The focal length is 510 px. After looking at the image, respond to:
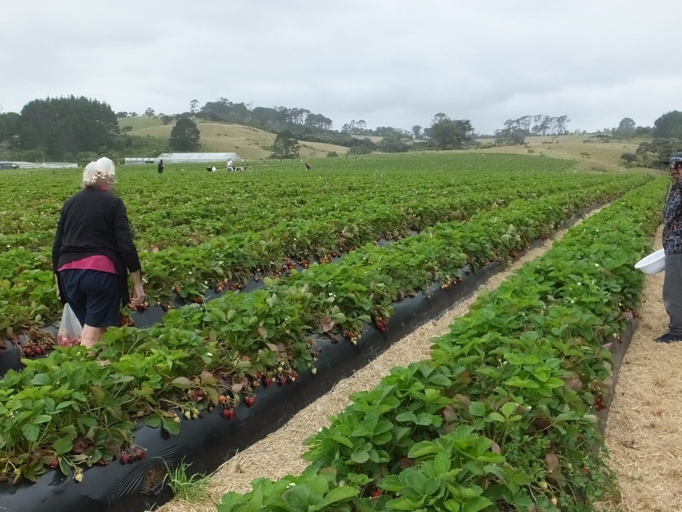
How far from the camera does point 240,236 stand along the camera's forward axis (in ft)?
23.9

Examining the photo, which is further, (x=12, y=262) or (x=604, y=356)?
(x=12, y=262)

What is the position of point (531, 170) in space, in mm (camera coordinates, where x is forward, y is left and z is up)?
(41428, -15592, 6968)

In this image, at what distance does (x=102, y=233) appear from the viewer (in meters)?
3.98

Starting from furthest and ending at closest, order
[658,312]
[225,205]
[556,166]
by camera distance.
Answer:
1. [556,166]
2. [225,205]
3. [658,312]

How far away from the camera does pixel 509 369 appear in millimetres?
3140

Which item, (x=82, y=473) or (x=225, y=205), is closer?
(x=82, y=473)

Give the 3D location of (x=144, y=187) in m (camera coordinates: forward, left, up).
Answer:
(18.63, 7.22, 2.53)

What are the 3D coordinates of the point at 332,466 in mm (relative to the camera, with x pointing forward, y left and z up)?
(2340, 38, -970)

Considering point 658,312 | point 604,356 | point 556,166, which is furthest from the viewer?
point 556,166

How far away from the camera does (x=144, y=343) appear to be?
3.66 meters

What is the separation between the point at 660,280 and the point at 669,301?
3.72m

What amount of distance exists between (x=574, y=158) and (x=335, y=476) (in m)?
70.5

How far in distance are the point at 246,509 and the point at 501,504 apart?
3.82 feet

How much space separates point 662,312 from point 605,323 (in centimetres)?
276

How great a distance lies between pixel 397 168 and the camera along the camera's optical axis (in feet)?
151

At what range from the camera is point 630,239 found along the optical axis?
7.19 metres

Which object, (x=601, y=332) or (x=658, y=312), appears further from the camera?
(x=658, y=312)

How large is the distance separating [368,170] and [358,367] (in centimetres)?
3505

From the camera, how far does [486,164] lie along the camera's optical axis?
175 feet

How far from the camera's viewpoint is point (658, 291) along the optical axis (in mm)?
7845

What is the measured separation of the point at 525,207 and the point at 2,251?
1047 cm

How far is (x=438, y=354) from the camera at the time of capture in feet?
11.0
